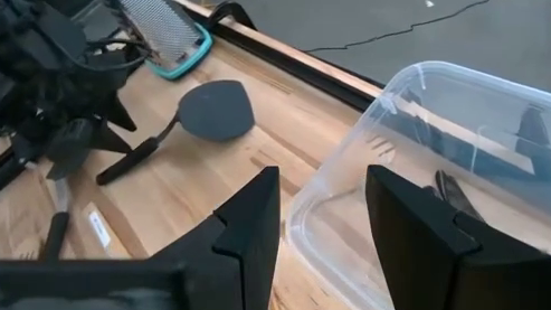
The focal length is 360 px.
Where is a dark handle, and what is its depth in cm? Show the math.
Position in the image: (146, 148)
Endpoints: (99, 183), (158, 140)
Size in pixels = √((158 − 99)² + (183 − 140)²) = 73 px
Actual size ≈ 12.2 cm
Depth = focal length × actual size ÷ size in pixels = 360 × 12.2 ÷ 73 = 60.2 cm
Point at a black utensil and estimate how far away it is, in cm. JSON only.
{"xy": [214, 115], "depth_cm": 54.8}
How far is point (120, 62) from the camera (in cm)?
46.1
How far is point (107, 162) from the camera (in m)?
0.61
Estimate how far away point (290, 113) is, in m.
0.53
